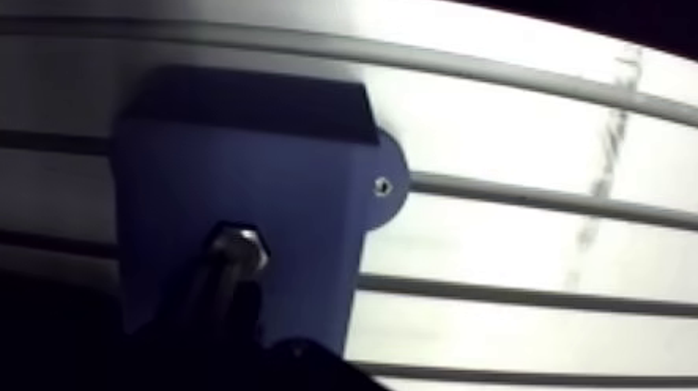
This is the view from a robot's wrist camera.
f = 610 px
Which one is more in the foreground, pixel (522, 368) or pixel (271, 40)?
The nearer one is pixel (271, 40).
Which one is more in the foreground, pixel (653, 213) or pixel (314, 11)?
The nearer one is pixel (314, 11).
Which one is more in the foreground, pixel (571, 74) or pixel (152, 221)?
The nearer one is pixel (152, 221).
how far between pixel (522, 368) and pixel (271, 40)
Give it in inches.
About 7.8 inches, straight-line.
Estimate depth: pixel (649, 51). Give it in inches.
Looks like 8.8 inches.
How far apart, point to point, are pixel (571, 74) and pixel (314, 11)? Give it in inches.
I get 4.1 inches.
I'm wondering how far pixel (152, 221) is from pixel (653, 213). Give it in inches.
approx 8.6 inches
